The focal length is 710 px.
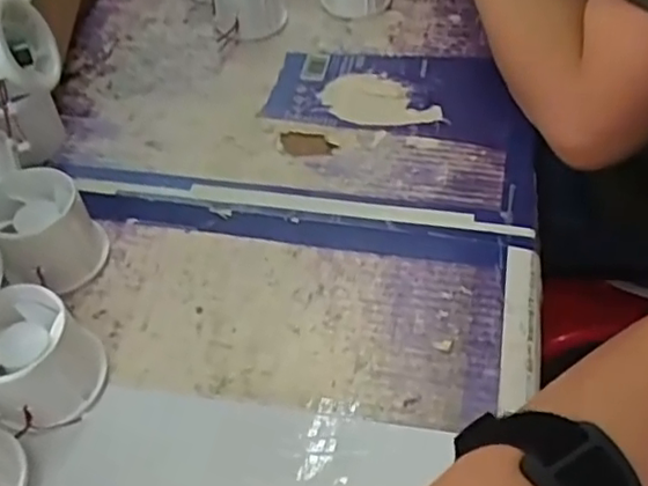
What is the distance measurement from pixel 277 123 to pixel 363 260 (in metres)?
0.14

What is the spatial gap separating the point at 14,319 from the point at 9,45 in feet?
0.56

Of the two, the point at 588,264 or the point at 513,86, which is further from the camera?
the point at 588,264

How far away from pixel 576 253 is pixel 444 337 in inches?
14.52

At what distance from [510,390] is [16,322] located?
0.25 metres

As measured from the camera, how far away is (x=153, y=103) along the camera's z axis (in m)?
0.51

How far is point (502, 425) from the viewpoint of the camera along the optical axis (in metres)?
0.26

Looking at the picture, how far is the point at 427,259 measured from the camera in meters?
0.41

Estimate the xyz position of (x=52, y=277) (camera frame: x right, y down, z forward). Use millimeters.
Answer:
(-148, 19, 393)

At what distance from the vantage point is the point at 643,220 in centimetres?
63.9

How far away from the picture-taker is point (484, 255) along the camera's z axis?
0.41 meters

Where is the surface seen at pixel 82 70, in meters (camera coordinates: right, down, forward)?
(-0.184, -0.132, 0.549)

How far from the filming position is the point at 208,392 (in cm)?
36.2

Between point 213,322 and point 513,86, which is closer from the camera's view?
point 213,322

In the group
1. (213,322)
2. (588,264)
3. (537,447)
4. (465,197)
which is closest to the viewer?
(537,447)

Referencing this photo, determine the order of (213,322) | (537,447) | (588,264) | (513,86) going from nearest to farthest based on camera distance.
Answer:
(537,447) → (213,322) → (513,86) → (588,264)

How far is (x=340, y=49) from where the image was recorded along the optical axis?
1.818ft

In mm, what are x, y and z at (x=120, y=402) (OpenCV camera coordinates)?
(-102, 80, 362)

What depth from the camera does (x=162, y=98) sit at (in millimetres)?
515

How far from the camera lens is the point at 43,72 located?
44.5 cm

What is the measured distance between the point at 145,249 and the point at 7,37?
14.7cm

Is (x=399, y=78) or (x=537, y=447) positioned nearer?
(x=537, y=447)

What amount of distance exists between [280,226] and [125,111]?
0.530 ft
